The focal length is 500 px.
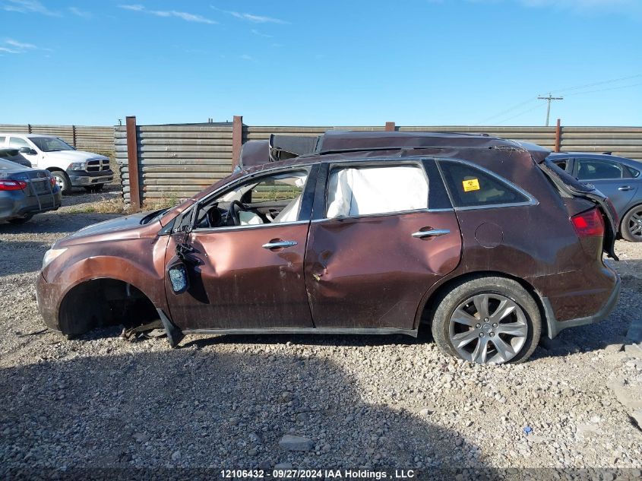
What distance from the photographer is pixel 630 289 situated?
19.0 feet

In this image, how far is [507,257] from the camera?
12.4 ft

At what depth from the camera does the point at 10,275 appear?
684cm

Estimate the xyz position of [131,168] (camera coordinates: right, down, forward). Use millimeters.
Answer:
(-4878, -1854, 12898)

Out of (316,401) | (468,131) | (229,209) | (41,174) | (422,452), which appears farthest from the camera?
(468,131)

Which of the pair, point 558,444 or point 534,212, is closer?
point 558,444

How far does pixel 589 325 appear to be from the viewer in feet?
15.8

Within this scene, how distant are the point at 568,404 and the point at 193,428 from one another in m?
2.53

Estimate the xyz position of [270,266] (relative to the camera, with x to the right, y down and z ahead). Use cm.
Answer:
(-40, 20, 396)

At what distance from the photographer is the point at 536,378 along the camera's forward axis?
3760mm

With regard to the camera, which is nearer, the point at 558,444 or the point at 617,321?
the point at 558,444

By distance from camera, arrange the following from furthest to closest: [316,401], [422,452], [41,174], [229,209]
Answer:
[41,174] > [229,209] > [316,401] > [422,452]

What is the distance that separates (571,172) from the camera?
8.52 metres

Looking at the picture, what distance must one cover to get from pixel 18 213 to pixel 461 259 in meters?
9.47

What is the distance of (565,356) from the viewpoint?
4141 millimetres

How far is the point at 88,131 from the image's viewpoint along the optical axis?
1094 inches

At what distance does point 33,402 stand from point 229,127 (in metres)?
10.3

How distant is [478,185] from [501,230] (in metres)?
0.41

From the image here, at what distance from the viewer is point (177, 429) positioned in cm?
325

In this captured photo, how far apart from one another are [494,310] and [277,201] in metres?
3.07

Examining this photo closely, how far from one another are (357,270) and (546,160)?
5.93 feet

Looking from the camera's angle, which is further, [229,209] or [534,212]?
[229,209]

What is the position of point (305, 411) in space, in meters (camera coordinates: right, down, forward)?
(-0.11, 1.17, 3.44)
